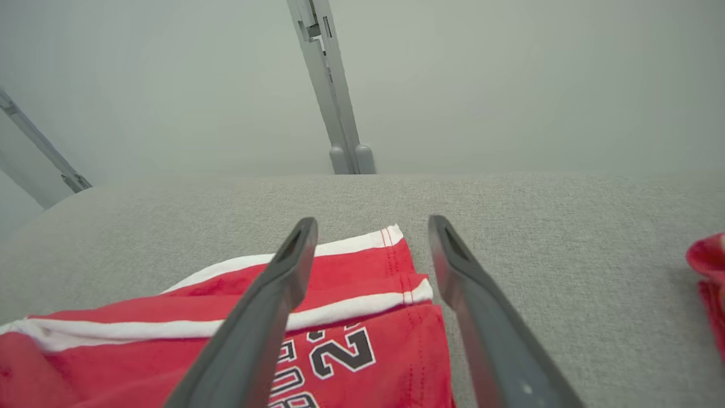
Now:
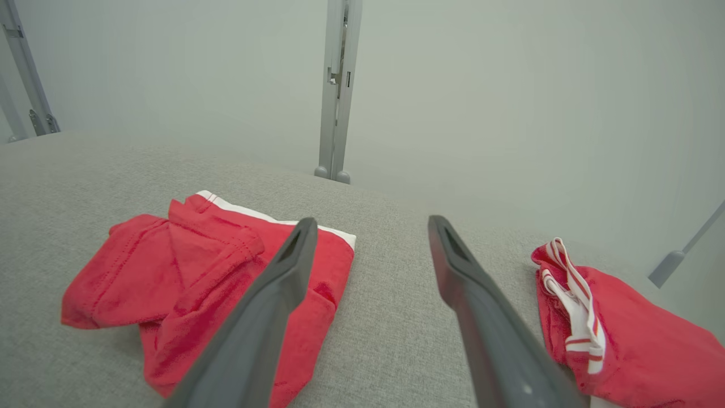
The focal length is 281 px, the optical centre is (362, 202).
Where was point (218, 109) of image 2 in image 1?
[207, 117]
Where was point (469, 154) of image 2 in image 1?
[519, 71]
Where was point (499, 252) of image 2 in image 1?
[617, 248]
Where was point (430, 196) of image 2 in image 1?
[478, 142]
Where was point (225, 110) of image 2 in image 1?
[214, 116]
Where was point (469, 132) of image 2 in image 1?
[512, 39]
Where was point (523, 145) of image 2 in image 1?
[599, 32]
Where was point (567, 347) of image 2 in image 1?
out of view
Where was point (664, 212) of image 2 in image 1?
out of view
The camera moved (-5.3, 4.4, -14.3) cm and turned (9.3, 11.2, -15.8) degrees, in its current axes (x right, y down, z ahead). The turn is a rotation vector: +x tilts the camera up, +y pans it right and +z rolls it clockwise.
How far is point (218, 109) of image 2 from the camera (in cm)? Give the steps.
Same point in image 1: (207, 117)
Lens distortion: small
Without the rotation = (207, 117) rotated by (-9.3, -11.2, 15.8) degrees = (164, 108)
Disparity in x = 164 - 218 = -54 px
Pixels from centre = 164 - 362 = -198 px
Depth = (focal length × move right - pixels from centre × move ahead) / disparity = (281 × (-5.3) - (-198) × (-14.3)) / (-54) = (-1489.3 - 2831.4) / (-54) = -4320.7 / (-54) = 80.0 cm
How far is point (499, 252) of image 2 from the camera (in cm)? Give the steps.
Same point in image 1: (617, 248)
Lens distortion: too large to triangulate
Estimated depth ≈ 35.3 cm
